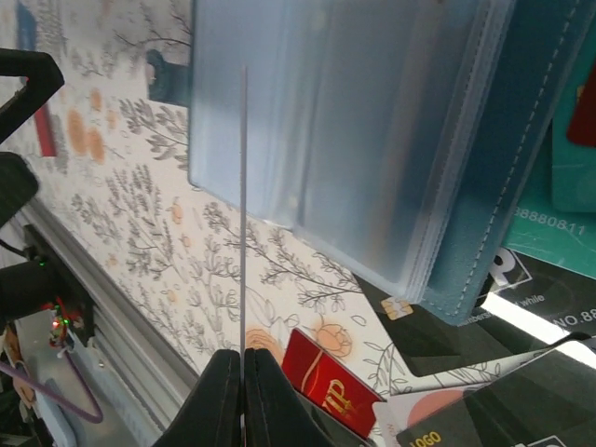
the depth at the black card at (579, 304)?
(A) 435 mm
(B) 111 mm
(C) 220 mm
B
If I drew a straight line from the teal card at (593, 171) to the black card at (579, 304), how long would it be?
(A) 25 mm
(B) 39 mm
B
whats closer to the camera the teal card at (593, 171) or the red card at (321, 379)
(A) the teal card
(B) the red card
A
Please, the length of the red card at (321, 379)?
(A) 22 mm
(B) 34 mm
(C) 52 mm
C
